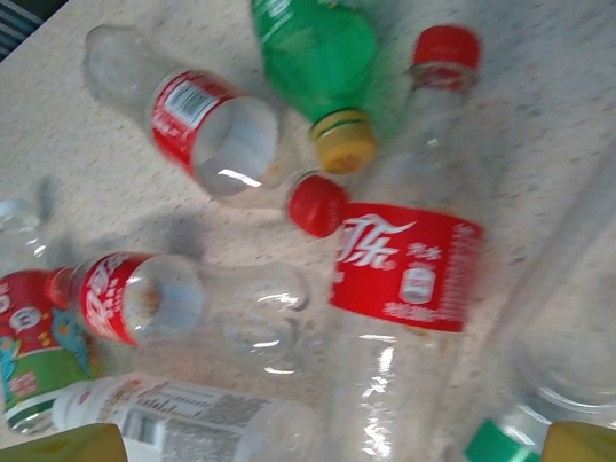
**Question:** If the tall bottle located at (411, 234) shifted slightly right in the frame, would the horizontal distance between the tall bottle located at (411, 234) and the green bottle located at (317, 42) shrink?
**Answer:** no

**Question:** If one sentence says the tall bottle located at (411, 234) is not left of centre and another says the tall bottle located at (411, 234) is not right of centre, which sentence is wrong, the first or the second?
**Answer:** the second

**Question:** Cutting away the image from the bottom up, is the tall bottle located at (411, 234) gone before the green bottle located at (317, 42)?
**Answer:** yes

